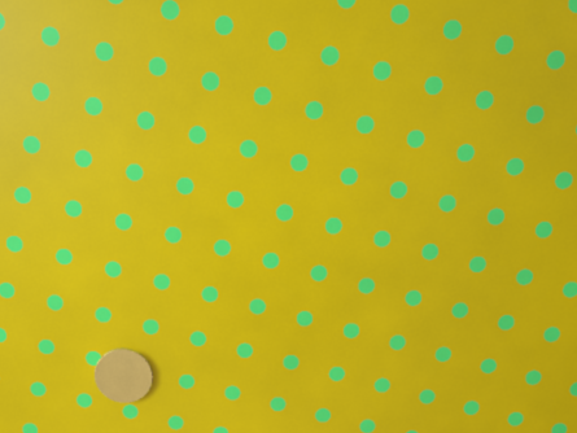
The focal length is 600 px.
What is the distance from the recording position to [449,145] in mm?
224

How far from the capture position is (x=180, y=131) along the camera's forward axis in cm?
21.7

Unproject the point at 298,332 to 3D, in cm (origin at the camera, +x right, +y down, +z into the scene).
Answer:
(0.4, 4.6, 23.3)

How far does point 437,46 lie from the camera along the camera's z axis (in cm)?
21.8

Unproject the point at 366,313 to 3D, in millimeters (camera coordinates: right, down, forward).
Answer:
(30, 38, 233)

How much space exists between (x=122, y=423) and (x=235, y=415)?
0.153 feet

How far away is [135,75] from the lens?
0.212 metres

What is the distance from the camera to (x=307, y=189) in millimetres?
223

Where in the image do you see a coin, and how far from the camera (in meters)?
(123, 375), 0.230 meters

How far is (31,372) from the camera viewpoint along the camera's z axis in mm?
229

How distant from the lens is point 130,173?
0.218m

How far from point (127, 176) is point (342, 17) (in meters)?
0.094

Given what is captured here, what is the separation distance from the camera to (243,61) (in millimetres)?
214
